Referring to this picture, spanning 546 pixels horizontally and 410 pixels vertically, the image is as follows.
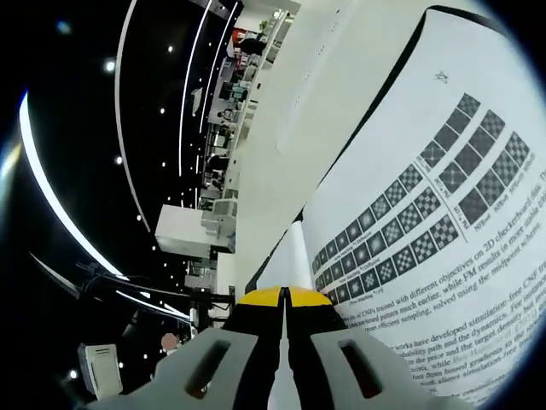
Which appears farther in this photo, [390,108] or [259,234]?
[259,234]

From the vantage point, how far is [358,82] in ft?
0.324

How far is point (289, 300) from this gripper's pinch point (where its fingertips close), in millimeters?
34

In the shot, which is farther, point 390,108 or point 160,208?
point 160,208

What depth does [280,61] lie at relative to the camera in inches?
16.64

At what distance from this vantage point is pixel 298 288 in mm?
103

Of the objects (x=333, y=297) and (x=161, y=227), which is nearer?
(x=333, y=297)

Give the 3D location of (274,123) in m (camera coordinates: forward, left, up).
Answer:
(0.332, 0.012, 0.171)

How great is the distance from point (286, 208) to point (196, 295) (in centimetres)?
48.6

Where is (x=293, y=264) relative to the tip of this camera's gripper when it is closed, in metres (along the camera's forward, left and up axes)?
(0.006, -0.006, 0.020)

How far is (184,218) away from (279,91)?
4438mm

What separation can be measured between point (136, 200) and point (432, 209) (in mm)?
4023

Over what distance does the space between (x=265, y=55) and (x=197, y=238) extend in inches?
149.90

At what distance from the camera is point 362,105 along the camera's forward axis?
0.314 ft

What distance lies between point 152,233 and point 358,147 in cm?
490.6

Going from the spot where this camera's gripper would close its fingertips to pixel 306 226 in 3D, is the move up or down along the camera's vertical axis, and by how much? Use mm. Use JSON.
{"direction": "up", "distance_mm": 49}

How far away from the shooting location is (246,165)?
653mm

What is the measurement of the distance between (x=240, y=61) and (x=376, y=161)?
194.45 inches

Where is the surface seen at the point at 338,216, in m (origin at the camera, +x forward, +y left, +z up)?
(0.094, -0.031, -0.004)

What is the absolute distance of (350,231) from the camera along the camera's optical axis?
0.083m

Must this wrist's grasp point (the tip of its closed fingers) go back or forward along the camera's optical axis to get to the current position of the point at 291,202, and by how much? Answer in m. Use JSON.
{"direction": "forward", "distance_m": 0.066}

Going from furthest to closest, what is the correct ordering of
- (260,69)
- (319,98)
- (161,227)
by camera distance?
(161,227), (260,69), (319,98)

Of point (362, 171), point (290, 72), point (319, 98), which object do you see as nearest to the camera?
point (362, 171)

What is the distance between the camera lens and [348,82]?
0.110 metres

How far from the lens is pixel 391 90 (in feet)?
0.208

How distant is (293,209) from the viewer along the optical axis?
183 millimetres

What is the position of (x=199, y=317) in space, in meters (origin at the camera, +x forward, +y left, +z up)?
(0.401, 0.227, -0.303)
